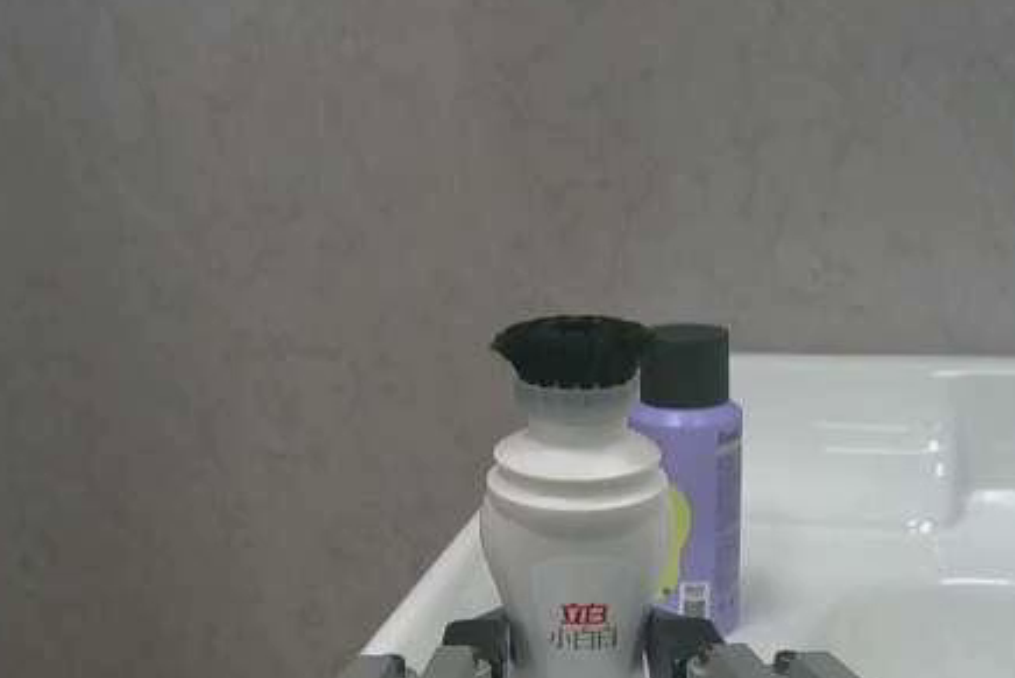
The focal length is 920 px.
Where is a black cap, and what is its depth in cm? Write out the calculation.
Position in the image: (685, 359)
Edge pixels: (684, 325), (684, 406)
Apparent size = 406 - 325 = 81 px
Actual size ≈ 3.1 cm
Distance = focal length * actual size / apparent size = 920 * 3.1 / 81 = 35.2 cm
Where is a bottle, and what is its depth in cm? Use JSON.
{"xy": [685, 411], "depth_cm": 33.8}
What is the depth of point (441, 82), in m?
0.53
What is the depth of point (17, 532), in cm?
72.3
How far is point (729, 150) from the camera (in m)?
0.49
